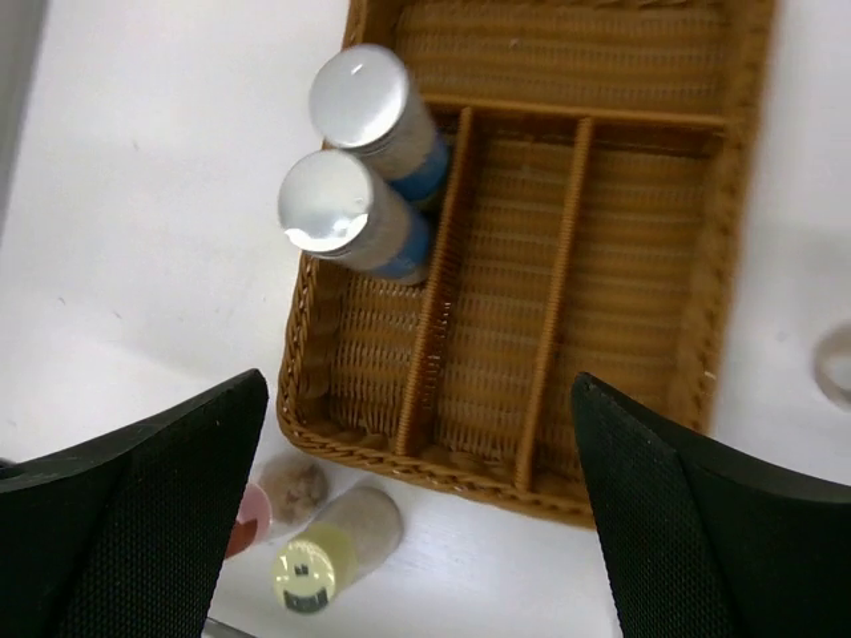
lateral correction for the small blue label at [412, 255] ... left
end effector tip to the brown wicker tray at [599, 118] distance ... 27.1 cm
lateral correction for the yellow-green cap at [317, 564] ... left
forward gap from fingertips along the approach axis to the yellow-green cap at [317, 564] ... 0.9 cm
